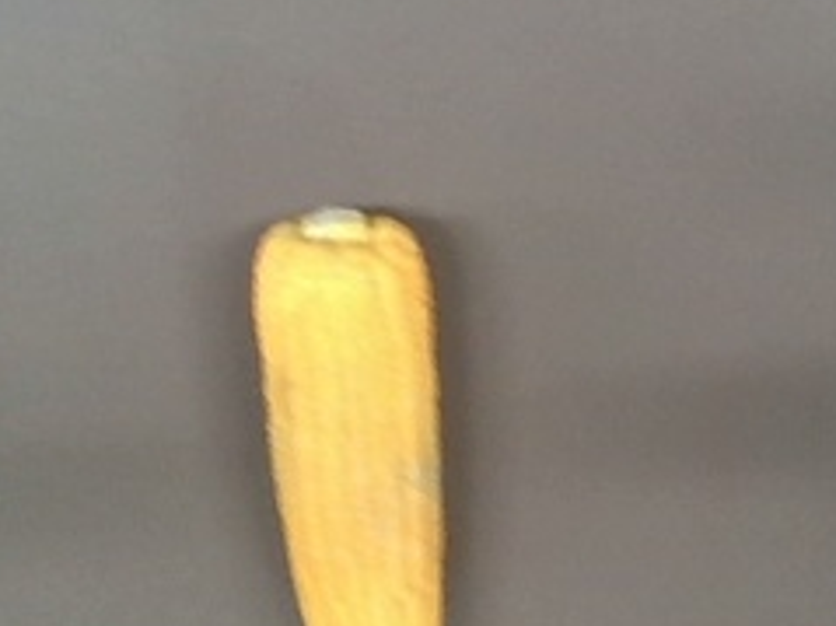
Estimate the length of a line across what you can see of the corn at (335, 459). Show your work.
Real size ~ 5.0 cm
Edges: (272, 464), (443, 453)
Size in the image = sqrt((443 - 272)**2 + (464 - 453)**2) = 171 px
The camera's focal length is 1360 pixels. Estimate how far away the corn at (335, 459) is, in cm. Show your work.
Depth = focal length * real size / size in the image = 1360 * 5.0 / 171 = 39.8 cm
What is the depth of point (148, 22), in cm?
40.2
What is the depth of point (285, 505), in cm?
40.6
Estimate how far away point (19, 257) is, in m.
0.421
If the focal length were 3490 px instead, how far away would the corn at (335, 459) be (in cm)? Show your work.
Depth = focal length * real size / size in the image = 3490 * 5.0 / 171 = 102.0 cm
